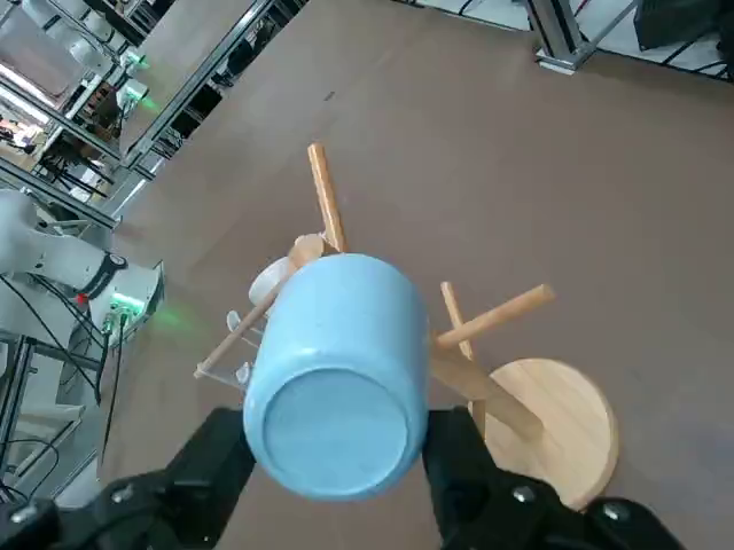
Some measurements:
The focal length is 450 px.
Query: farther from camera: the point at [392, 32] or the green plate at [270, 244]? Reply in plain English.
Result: I can't answer that: there isn't a green plate in the photo.
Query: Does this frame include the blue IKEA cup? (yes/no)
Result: Yes
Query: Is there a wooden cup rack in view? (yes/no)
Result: Yes
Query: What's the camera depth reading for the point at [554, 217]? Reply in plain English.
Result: The image puts the point at [554, 217] at a depth of 54.3 cm.
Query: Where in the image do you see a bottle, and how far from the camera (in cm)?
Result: I don't see a bottle.
